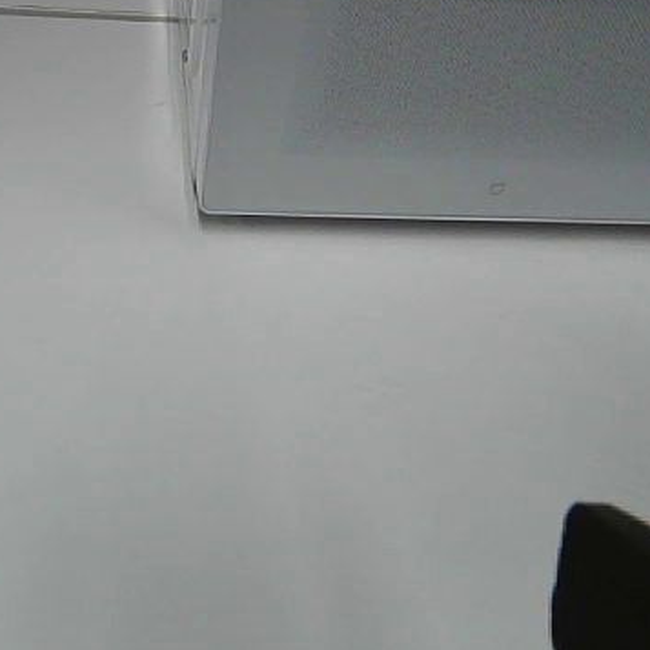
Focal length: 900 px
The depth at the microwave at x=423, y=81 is 46.9 centimeters.
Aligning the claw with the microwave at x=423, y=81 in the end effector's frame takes 11.9 centimeters right and 3.2 centimeters up.
